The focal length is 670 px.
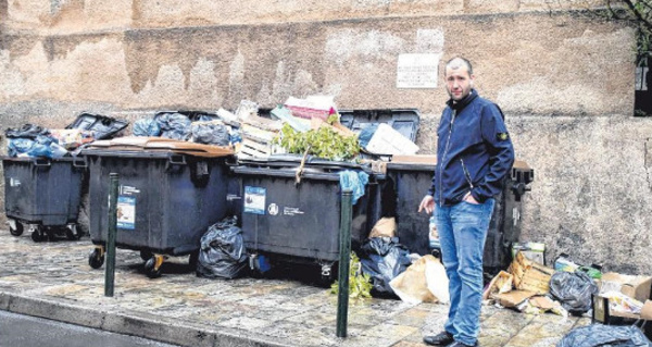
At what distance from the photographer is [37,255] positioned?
7.81 metres

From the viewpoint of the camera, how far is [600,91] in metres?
7.18

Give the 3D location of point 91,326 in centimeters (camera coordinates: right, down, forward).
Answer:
(-181, 119, 516)

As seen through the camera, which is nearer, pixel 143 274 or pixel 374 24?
pixel 143 274

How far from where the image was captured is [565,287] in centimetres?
576

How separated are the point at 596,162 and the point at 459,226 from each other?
3276 millimetres

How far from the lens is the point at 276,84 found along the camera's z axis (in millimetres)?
8922

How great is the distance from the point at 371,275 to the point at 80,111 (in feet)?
20.1

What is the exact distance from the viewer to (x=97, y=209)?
6863 millimetres

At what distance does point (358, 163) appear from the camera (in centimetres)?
630

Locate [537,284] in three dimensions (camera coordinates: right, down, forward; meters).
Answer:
(1.88, 0.99, 5.94)

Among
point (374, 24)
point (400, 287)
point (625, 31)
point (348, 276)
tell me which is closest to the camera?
point (348, 276)

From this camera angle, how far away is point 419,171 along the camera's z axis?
6434mm

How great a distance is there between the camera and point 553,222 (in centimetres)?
713

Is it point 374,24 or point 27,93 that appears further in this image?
point 27,93

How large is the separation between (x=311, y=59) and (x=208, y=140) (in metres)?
2.06

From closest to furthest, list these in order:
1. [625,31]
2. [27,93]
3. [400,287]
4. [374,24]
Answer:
[400,287] < [625,31] < [374,24] < [27,93]

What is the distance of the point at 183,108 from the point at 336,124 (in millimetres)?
2905

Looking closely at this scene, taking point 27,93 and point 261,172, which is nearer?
point 261,172

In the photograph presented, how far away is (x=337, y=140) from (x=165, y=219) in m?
1.82

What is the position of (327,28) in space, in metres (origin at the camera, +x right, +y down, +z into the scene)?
(0.02, -1.87, 8.62)

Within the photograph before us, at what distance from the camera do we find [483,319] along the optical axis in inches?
211

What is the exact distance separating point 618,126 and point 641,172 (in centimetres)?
52
